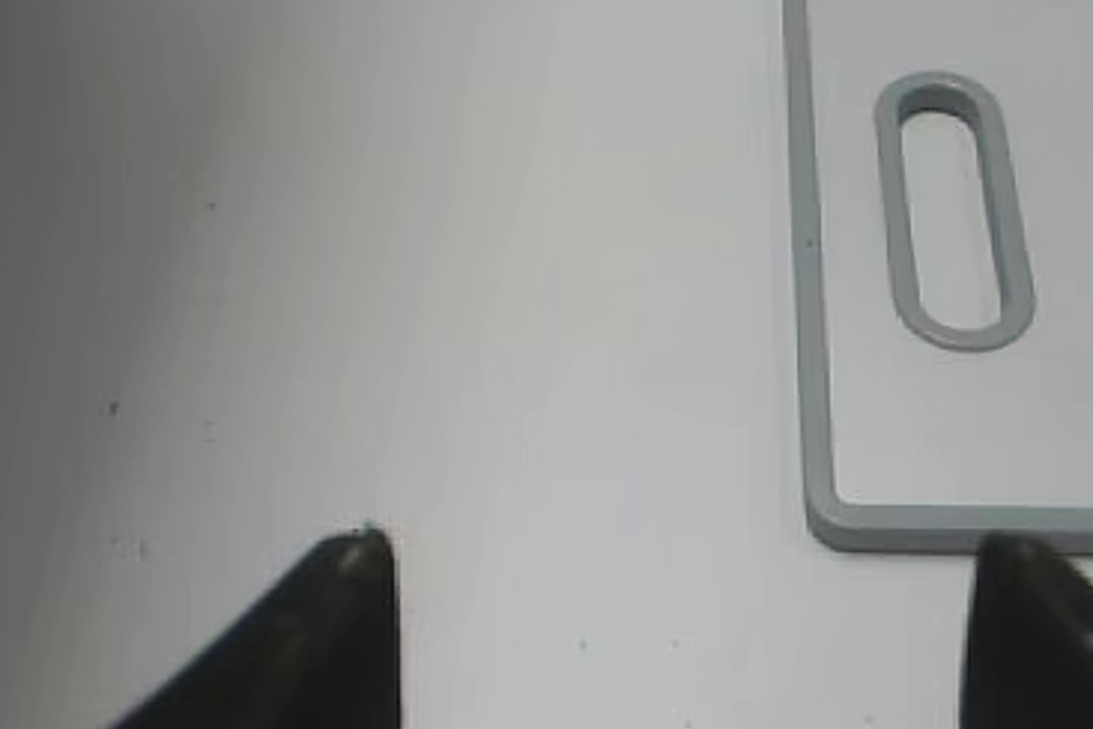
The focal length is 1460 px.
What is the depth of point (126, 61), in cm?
50.6
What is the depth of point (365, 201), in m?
0.461
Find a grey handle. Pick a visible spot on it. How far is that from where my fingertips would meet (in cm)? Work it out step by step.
Where the fingertips would meet: at (680, 647), depth ≈ 12.0 cm
Grey handle: at (933, 91), depth ≈ 47.7 cm
Ahead = object depth − fingertip depth = 47.7 − 12.0 = 35.7 cm
Right of the fingertips ≈ 8.9 cm
Down from the fingertips ≈ -8.4 cm
Distance = √(ahead² + right² + down²) = √(35.7² + 8.9² + (-8.4)²) = 37.7 cm
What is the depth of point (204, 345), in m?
0.426
